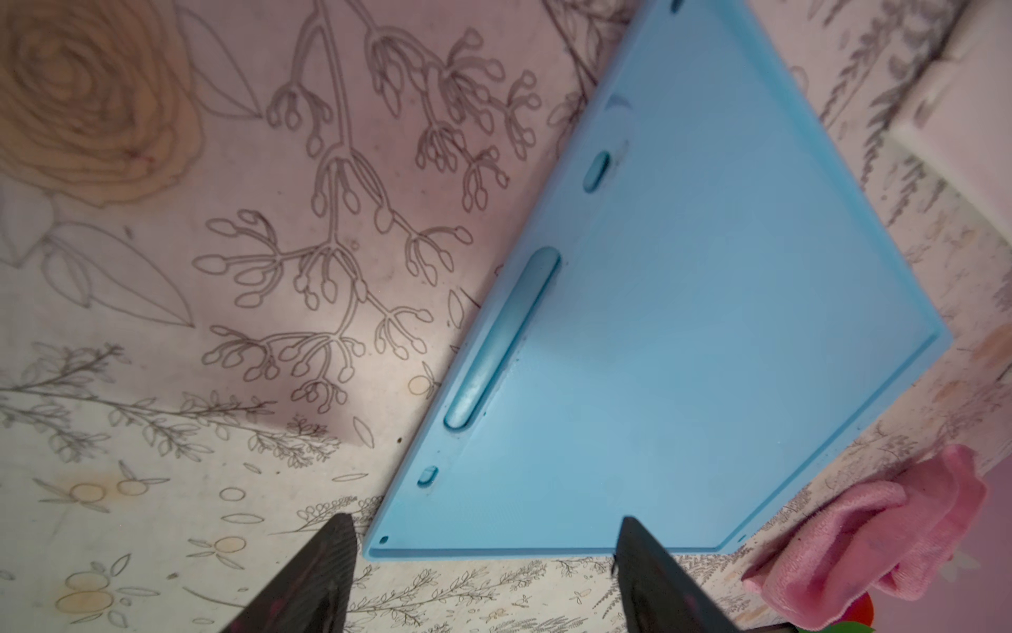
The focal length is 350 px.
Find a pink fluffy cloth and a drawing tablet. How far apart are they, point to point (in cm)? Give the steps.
Pink fluffy cloth: at (880, 539), depth ~ 29.7 cm
Drawing tablet: at (708, 322), depth ~ 13.5 cm
Gap across the image ~ 29.6 cm
Depth gap = 29.7 - 13.5 = 16.2 cm
Total distance = sqrt(gap across the image**2 + depth gap**2) = sqrt(29.6**2 + 16.2**2) = 33.7 cm
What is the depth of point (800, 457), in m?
0.228
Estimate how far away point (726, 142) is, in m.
0.102
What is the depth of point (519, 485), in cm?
14.8
